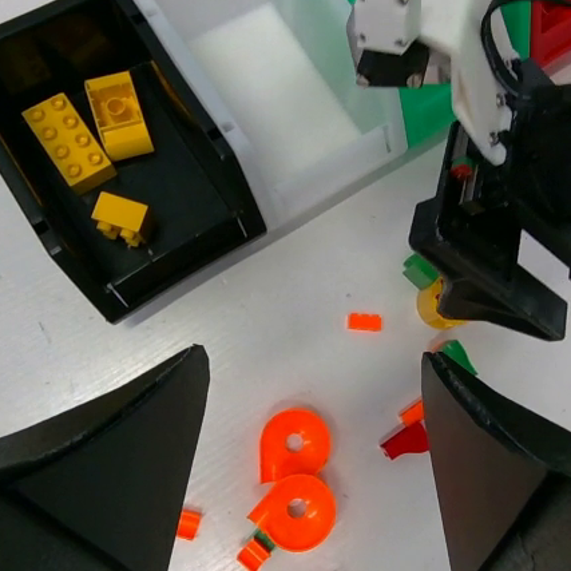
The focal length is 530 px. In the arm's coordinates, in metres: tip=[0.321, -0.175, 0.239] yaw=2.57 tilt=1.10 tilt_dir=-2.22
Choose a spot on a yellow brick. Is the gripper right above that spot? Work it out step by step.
Yellow brick: pixel (58, 126)
Going straight down, the gripper lands at: (282, 388)
Error right in the image ≈ -0.161 m
Error up in the image ≈ 0.175 m
Image right, in the arm's axes = (cos(yaw), sin(yaw)) = (cos(2.57), sin(2.57)) = (-0.841, 0.541)
Image up, in the arm's axes = (-sin(yaw), cos(yaw)) = (-0.541, -0.841)
Move = error right × image right + error up × image up = -0.161 × (-0.841, 0.541) + 0.175 × (-0.541, -0.841) = (0.041, -0.234) m
New position = tip + move = (0.321, -0.175) + (0.041, -0.234) = (0.362, -0.409) m
Length of the move = √(0.041² + (-0.234)²) = 0.238 m
Lined up (within 0.02 m)? 0.238 ≥ 0.02, so no
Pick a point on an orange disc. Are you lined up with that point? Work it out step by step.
Orange disc: pixel (296, 514)
Going straight down, the gripper lands at: (282, 388)
Error right in the image ≈ 0.010 m
Error up in the image ≈ -0.082 m
Image right, in the arm's axes = (cos(yaw), sin(yaw)) = (cos(2.57), sin(2.57)) = (-0.841, 0.541)
Image up, in the arm's axes = (-sin(yaw), cos(yaw)) = (-0.541, -0.841)
Move = error right × image right + error up × image up = 0.010 × (-0.841, 0.541) + (-0.082) × (-0.541, -0.841) = (0.036, 0.074) m
New position = tip + move = (0.321, -0.175) + (0.036, 0.074) = (0.357, -0.101) m
Length of the move = √(0.036² + 0.074²) = 0.082 m
Lined up (within 0.02 m)? 0.082 ≥ 0.02, so no
